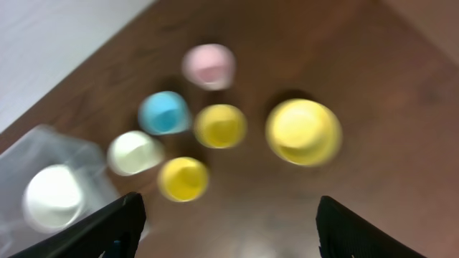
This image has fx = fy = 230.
(1) need to line the fingers up with the yellow bowl at (303, 127), which way, left or right?
A) right
B) left
Solution: A
(2) From the jaws, how far left or right is the cup at (136, 150)?
A) 18.2 centimetres to the left
B) 18.2 centimetres to the right
Solution: A
(3) Forward distance along the gripper's axis, fingertips to the yellow bowl at (303, 127)?
A) 35.4 centimetres
B) 21.7 centimetres
Solution: A
